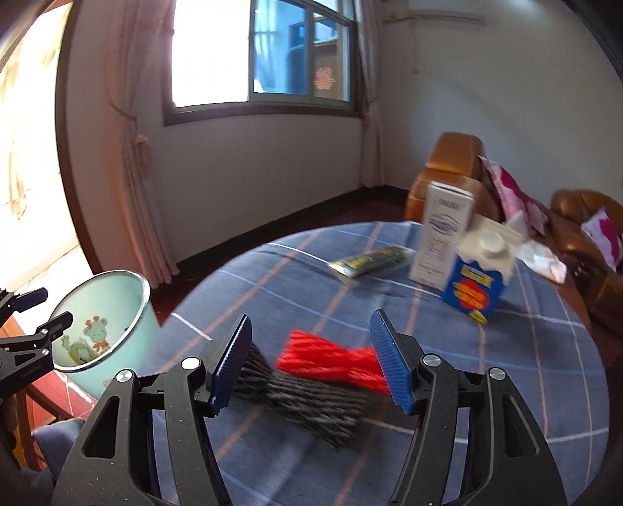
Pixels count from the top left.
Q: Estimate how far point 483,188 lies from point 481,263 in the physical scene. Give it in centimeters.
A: 96.0 cm
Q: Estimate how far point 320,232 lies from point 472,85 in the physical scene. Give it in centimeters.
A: 243.8 cm
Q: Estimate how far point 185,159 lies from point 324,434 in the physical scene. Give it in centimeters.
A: 128.7 cm
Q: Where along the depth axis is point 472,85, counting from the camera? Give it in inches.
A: 56.6 in
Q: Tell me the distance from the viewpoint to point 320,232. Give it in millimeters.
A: 406 mm
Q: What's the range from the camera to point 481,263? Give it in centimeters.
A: 21.5 cm
